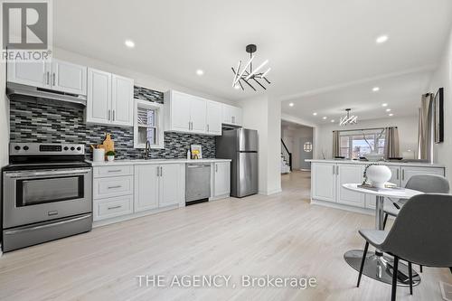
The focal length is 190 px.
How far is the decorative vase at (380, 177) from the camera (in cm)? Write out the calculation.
Endpoints: (365, 175), (391, 175)
Real size ≈ 26.7 cm
Size in pixels = 391 - 365 = 26 px
Distance from the camera = focal length · real size / size in pixels = 190 · 26.7 / 26 = 195.1 cm
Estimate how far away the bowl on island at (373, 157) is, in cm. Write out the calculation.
Endpoints: (365, 157), (383, 157)
Real size ≈ 33.2 cm
Size in pixels = 383 - 365 = 18 px
Distance from the camera = focal length · real size / size in pixels = 190 · 33.2 / 18 = 350.4 cm
